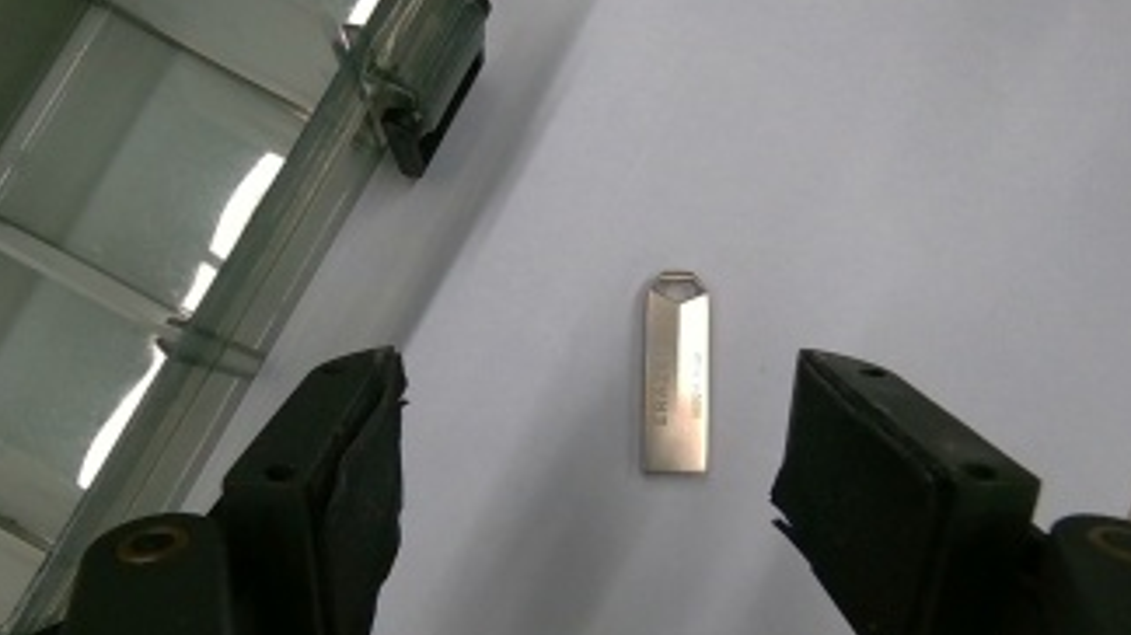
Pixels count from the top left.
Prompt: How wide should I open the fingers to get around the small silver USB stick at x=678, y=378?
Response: 1.2 cm wide.

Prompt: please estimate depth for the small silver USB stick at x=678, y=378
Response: Roughly 14.8 cm.

